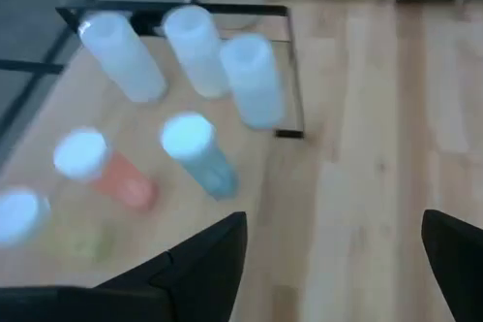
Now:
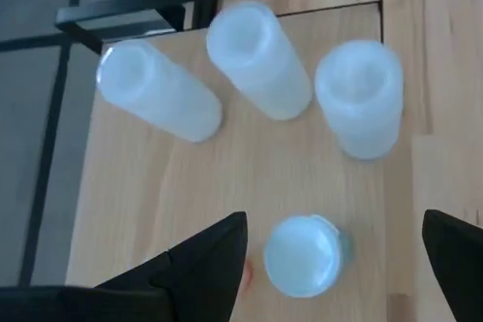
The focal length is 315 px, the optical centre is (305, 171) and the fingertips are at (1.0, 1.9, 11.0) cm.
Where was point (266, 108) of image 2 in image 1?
[197, 84]
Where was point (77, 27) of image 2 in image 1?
[74, 14]
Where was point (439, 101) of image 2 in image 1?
[346, 139]
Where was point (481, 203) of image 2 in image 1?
[367, 219]
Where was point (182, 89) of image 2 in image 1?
[139, 57]
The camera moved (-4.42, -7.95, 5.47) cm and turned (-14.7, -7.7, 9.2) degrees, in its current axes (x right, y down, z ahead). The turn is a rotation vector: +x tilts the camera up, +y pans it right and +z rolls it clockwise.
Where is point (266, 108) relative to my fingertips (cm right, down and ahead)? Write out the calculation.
Same point in image 1: (197, 84)
Lens distortion: small
Without the rotation = (197, 84) rotated by (14.7, 7.7, -9.2) degrees = (214, 11)
Shift in y = 11 − 108 = -97 px
Pixels from centre = 11 − 171 = -160 px
Depth = (focal length × move down − pixels from centre × move ahead) / shift = (315 × (-7.95) − (-160) × 5.47) / (-97) = (-2504.25 − (-875.2)) / (-97) = -1629.05 / (-97) = 16.8 cm
Right of the camera = (x − centre x) × depth / focal length = (266 − 305) × 16.8 / 315 = -2.1 cm
Down from the camera = (y − centre y) × depth / focal length = (108 − 171) × 16.8 / 315 = -3.4 cm
From the fingertips = (right, down, depth) − fingertips = (-2.1, -3.4, 16.8) − (1.0, 1.9, 11.0) = (-3.1, -5.3, 5.8) cm
If I closed now, would that point be between the fingertips? no
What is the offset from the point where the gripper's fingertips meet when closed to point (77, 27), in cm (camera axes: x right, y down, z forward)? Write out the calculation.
Same point in image 1: (74, 14)
Lens distortion: small
Without the rotation = (74, 14) rotated by (14.7, 7.7, -9.2) degrees = (75, -40)
Shift in y = -40 − 27 = -67 px
Pixels from centre = -40 − 171 = -211 px
Depth = (focal length × move down − pixels from centre × move ahead) / shift = (315 × (-7.95) − (-211) × 5.47) / (-67) = (-2504.25 − (-1154.17)) / (-67) = -1350.08 / (-67) = 20.2 cm
Right of the camera ≈ -14.9 cm
Down from the camera ≈ -9.3 cm
From the fingertips = (right, down, depth) − fingertips = (-14.9, -9.3, 20.2) − (1.0, 1.9, 11.0) = (-15.9, -11.2, 9.2) cm
If I closed now, would that point be between the fingertips? no
